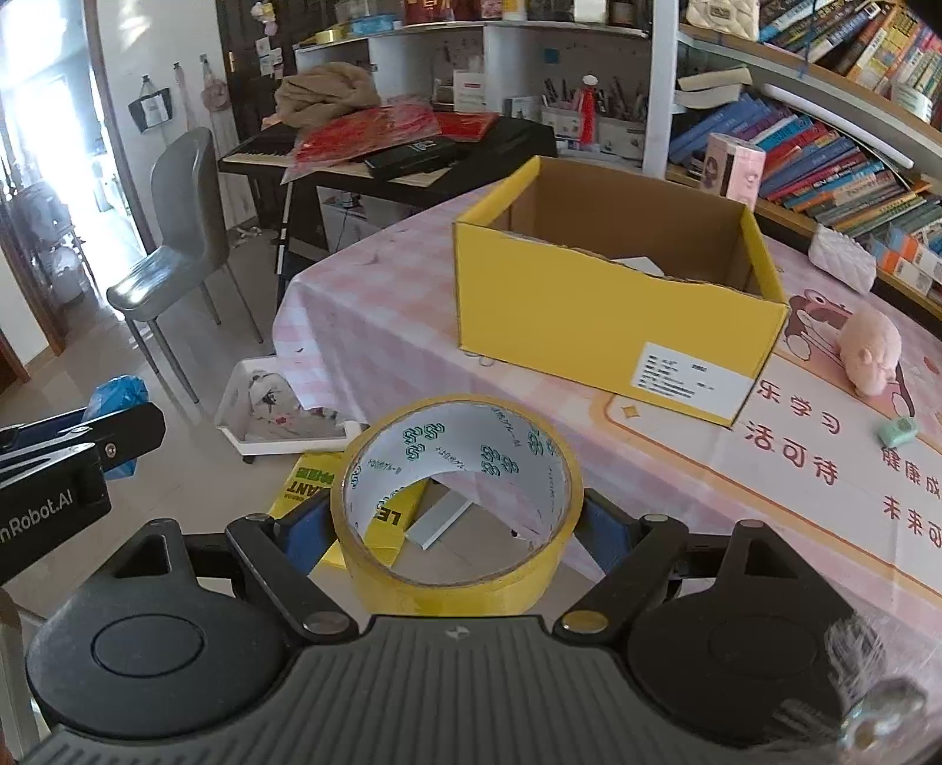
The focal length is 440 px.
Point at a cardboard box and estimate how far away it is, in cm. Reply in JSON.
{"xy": [685, 341], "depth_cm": 26.8}
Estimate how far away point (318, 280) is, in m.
0.471
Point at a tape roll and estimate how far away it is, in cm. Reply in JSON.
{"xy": [478, 434], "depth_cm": 16.1}
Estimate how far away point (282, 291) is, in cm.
143.1
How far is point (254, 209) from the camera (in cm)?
241.5
